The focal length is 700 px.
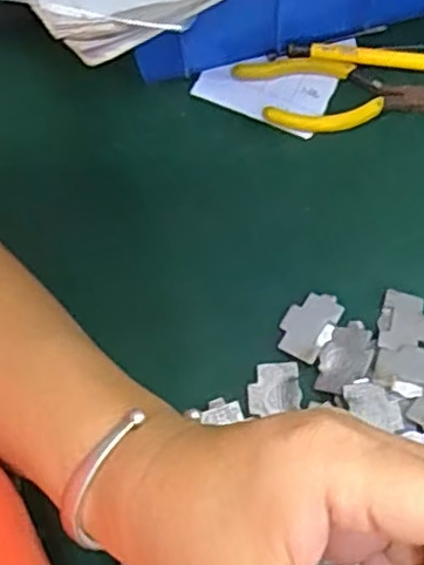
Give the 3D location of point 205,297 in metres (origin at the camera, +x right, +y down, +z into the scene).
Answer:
(-0.003, 0.008, 0.371)

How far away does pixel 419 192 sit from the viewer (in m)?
0.38

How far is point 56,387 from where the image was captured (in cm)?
23.4

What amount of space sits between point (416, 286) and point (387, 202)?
2.06 inches

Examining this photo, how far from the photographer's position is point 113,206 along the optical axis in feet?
1.39

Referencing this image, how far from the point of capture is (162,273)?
0.39 meters

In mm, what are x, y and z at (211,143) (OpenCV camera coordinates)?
(1, -78, 402)

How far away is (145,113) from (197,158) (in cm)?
4.2

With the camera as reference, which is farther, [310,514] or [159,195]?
[159,195]

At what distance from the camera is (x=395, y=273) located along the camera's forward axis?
0.36 m

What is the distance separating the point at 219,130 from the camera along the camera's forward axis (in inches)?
15.88

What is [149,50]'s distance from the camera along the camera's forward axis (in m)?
0.39

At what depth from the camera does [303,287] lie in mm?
358

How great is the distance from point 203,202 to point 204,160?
0.03 m

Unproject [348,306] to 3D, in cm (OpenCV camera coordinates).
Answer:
(7.0, 1.2, 35.0)

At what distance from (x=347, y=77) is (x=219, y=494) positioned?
0.953ft

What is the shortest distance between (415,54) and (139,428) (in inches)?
11.38

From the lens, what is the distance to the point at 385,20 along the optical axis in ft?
1.35

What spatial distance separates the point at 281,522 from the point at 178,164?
10.23 inches
